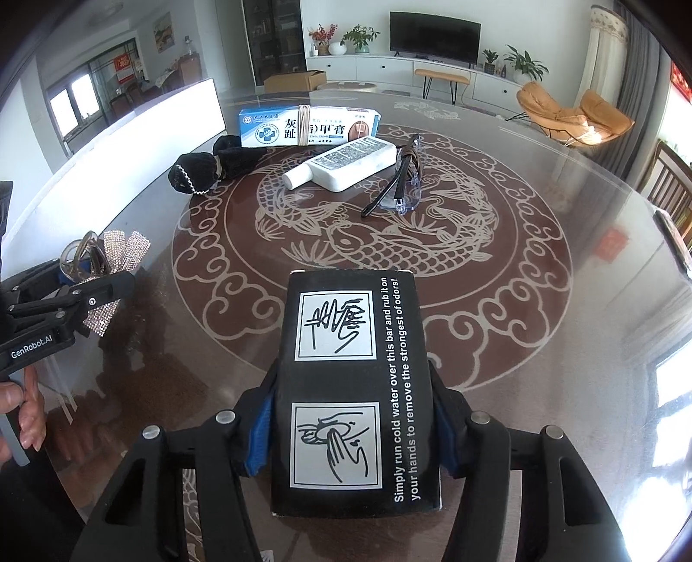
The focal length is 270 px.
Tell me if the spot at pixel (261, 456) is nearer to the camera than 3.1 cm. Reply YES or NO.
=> NO
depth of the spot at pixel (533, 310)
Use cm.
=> 14.2 cm
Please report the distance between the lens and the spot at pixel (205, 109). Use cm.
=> 28.5 cm
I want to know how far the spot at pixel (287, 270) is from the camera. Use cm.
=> 16.5 cm
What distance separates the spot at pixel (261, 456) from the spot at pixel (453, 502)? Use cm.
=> 8.9 cm
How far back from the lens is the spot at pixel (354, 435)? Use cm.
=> 8.0 cm
